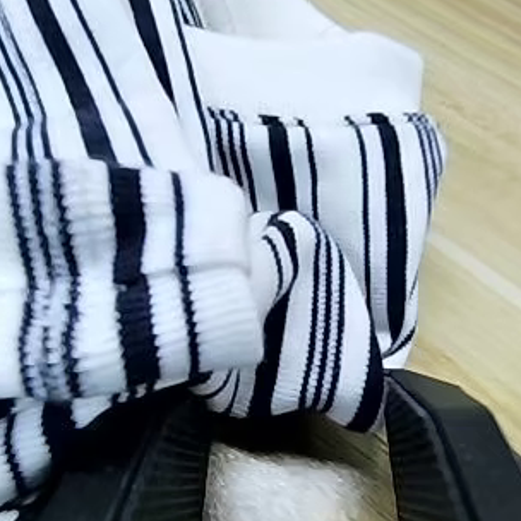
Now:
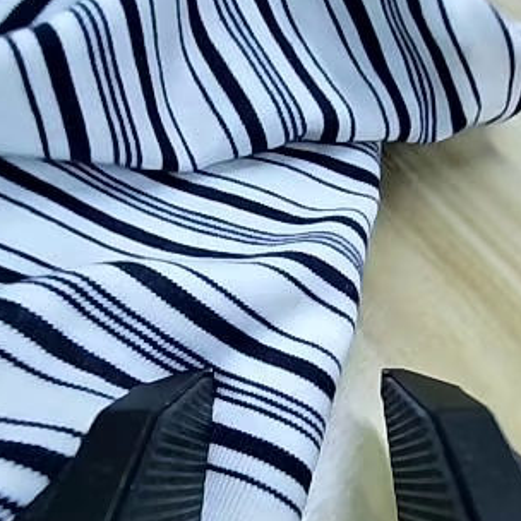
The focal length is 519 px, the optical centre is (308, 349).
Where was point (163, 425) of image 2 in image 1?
on the gripper
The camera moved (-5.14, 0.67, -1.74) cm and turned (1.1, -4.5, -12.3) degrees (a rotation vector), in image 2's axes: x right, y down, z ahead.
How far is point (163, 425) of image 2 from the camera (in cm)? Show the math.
Match in image 1: it moves with the camera, so can't triangulate
Depth ≈ 7.2 cm
